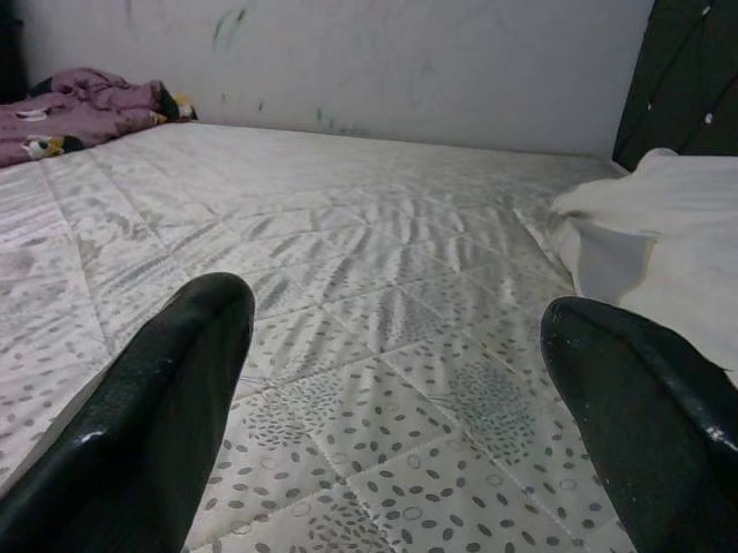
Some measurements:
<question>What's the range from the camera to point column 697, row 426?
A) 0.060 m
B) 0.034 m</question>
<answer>A</answer>
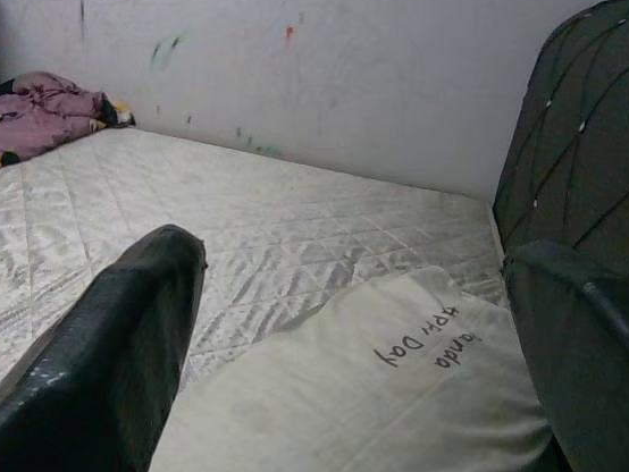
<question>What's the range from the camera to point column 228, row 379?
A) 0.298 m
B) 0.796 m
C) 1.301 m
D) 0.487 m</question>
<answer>D</answer>
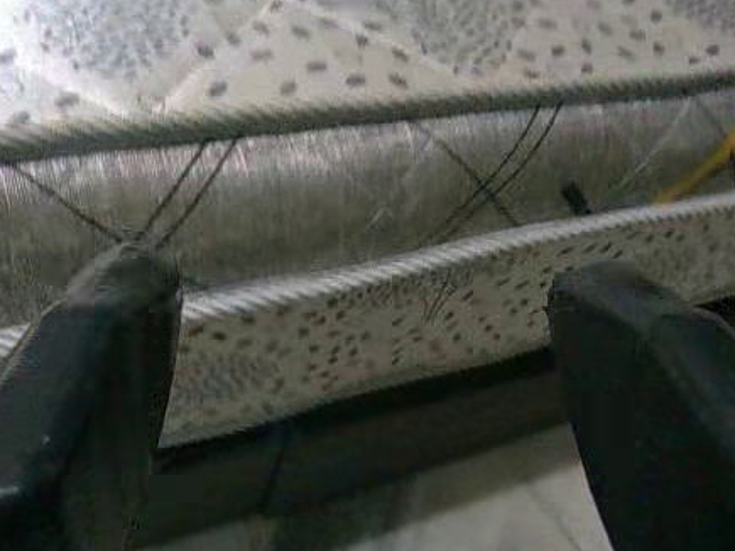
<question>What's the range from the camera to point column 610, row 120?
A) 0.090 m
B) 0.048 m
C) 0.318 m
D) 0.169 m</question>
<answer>C</answer>
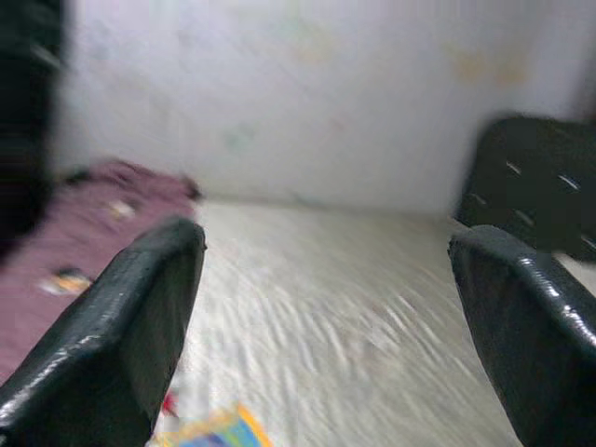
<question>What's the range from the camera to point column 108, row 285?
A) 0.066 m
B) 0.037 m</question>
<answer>A</answer>
